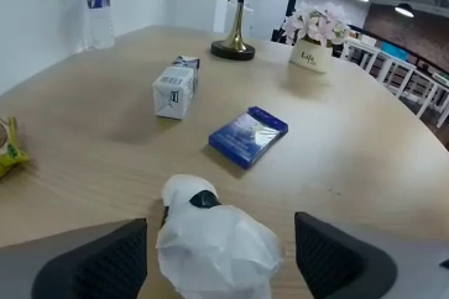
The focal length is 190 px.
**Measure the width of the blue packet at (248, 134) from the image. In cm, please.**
About 5.8 cm.

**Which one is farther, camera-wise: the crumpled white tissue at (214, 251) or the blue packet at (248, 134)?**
The blue packet.

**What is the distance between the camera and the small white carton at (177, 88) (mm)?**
About 223 mm.

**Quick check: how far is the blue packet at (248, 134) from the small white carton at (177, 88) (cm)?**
About 10.2 cm.

